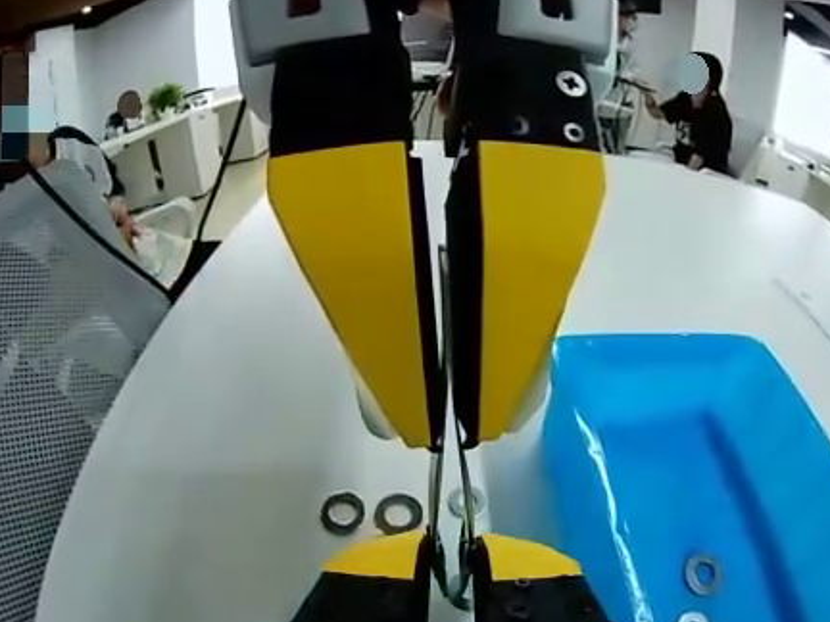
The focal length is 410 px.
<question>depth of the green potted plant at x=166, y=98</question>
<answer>~228.4cm</answer>
